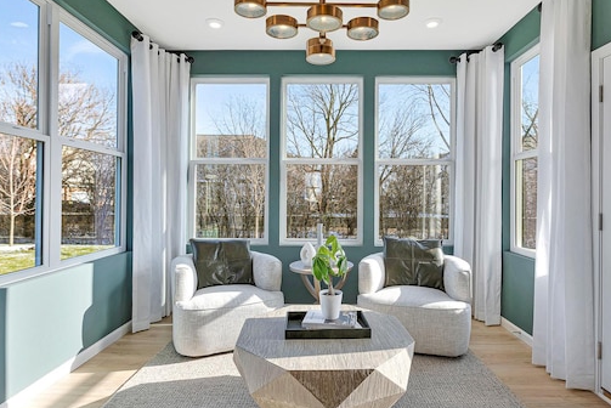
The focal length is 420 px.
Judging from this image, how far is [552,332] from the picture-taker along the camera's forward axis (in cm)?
279

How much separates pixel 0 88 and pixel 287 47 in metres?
2.59

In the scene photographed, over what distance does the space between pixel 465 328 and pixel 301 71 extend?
2924 millimetres

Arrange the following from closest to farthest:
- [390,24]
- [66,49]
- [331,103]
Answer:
[66,49], [390,24], [331,103]

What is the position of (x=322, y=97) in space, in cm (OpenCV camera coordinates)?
(18, -113, 446)

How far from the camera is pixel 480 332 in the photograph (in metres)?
3.71

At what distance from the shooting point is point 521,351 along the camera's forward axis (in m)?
3.23

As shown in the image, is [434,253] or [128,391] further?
[434,253]

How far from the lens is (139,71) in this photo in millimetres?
3784

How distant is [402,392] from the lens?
1.89 m

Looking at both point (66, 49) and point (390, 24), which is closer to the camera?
point (66, 49)

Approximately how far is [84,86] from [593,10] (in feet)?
11.8

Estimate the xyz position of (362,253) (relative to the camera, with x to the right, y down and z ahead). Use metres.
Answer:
(0.60, 0.51, 4.36)

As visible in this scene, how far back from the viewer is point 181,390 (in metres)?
2.55

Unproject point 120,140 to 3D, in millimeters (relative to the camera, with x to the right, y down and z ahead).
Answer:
(-1685, -582, 3858)

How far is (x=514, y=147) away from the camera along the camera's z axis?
3.89 meters

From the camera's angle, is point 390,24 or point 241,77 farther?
point 241,77

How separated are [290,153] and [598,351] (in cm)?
309

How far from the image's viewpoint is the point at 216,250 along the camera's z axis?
362cm

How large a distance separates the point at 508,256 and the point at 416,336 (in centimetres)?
140

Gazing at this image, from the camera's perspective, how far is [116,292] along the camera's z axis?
3.55 meters

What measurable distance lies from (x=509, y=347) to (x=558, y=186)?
1.38 metres

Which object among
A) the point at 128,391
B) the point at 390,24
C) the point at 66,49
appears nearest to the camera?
the point at 128,391
